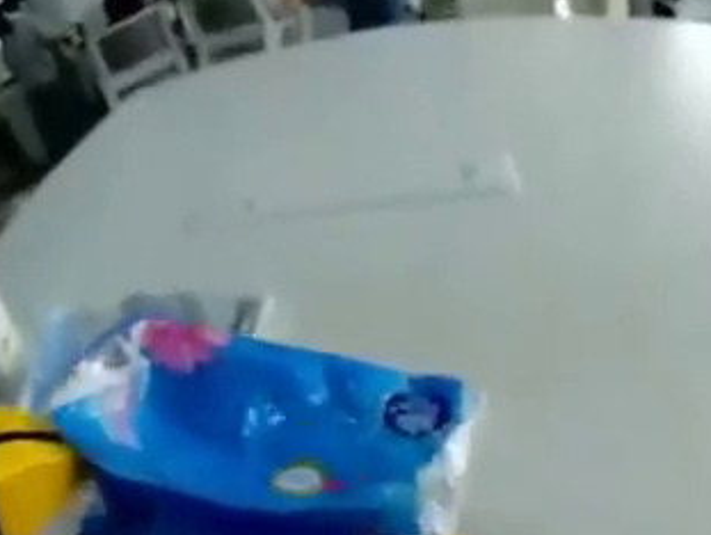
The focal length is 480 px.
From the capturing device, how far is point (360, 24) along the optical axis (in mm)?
2395

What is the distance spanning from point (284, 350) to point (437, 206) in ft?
0.790

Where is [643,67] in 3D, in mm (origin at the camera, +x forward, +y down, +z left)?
(535, -287, -377)

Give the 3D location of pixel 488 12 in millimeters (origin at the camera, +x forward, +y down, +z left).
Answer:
(2623, -1604, -759)

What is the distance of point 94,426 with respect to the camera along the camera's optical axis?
14.3cm

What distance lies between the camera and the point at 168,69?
2.326 m

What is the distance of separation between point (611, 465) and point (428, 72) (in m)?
0.550

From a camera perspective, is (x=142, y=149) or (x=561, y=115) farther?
(x=142, y=149)

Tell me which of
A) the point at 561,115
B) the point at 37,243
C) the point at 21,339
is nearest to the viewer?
the point at 21,339

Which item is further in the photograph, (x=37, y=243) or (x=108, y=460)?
(x=37, y=243)

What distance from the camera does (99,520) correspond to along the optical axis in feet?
0.411

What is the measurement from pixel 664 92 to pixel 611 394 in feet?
1.446

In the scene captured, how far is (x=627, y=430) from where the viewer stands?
0.206 m

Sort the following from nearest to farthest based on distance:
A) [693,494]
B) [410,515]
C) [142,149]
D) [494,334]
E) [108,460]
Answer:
[410,515]
[108,460]
[693,494]
[494,334]
[142,149]

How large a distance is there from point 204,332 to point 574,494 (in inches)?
7.03

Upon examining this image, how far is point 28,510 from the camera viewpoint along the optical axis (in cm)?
11.0

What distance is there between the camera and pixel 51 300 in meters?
0.428

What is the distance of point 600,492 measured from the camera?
0.187m

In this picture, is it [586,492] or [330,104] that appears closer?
[586,492]

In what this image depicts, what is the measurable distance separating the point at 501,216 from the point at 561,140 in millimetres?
135

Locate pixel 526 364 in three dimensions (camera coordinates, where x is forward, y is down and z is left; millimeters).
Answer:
(252, 53, -94)

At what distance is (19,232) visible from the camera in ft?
1.976

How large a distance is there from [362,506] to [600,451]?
15.8cm
